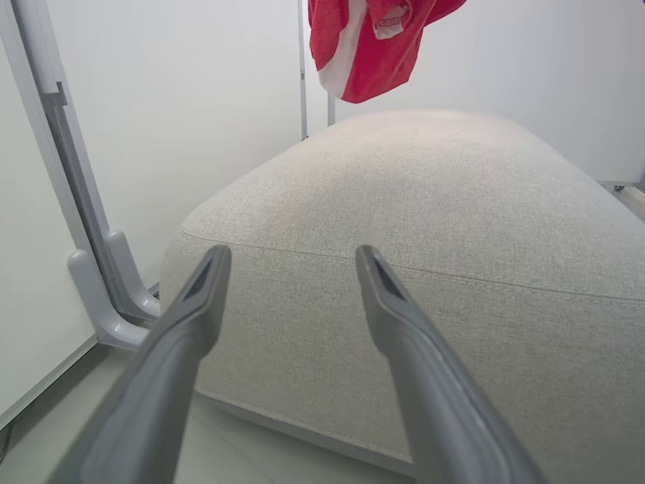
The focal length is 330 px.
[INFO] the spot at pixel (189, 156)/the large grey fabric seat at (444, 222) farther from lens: the spot at pixel (189, 156)
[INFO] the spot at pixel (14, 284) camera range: 45 centimeters
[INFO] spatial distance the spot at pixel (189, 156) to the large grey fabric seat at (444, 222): 67 centimeters
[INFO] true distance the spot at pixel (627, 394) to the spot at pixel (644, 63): 124 centimeters
